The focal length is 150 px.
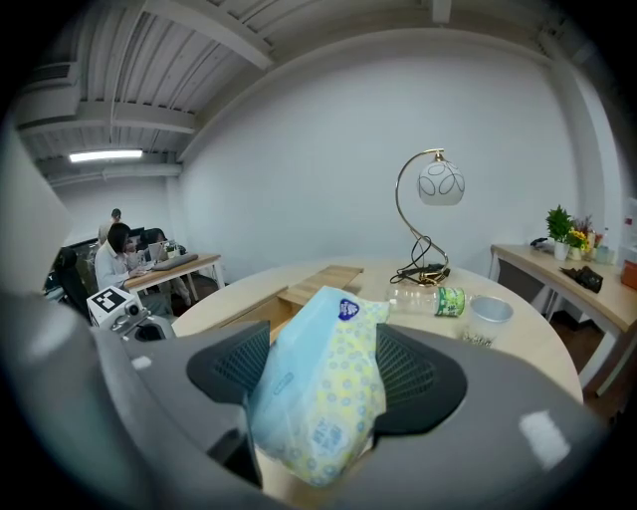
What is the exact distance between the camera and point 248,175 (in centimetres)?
148.3

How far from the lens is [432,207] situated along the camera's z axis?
88.8 centimetres

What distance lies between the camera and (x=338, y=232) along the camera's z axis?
1223 mm

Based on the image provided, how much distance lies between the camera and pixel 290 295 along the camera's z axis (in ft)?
0.994

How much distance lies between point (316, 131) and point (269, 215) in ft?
2.986

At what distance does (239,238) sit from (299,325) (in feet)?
6.511

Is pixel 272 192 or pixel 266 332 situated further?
pixel 272 192

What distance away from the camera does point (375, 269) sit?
598 mm

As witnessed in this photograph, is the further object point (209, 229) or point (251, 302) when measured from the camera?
point (209, 229)

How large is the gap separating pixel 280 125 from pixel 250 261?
61.91 inches

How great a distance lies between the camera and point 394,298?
12.52 inches

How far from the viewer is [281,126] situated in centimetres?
117.6

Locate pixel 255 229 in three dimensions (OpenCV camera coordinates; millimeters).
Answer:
(-742, -244, 1620)

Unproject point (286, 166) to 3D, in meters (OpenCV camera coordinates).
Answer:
(-0.318, -0.783, 1.268)

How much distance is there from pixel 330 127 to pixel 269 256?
1.399 meters

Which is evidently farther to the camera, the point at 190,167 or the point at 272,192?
the point at 190,167

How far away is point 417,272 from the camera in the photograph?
0.418 meters

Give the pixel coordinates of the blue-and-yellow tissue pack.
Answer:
[327,427]
